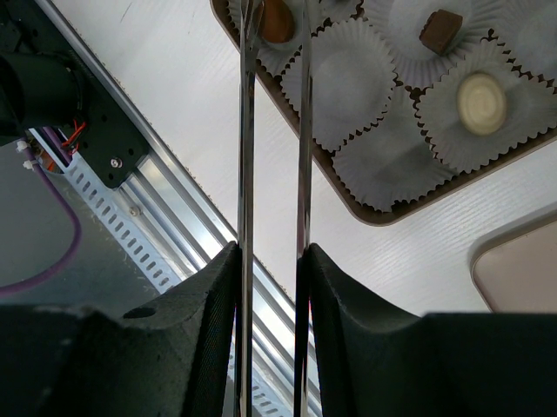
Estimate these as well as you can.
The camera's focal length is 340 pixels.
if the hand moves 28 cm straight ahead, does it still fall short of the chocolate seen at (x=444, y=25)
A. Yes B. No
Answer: B.
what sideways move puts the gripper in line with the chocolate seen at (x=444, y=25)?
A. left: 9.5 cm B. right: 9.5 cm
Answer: B.
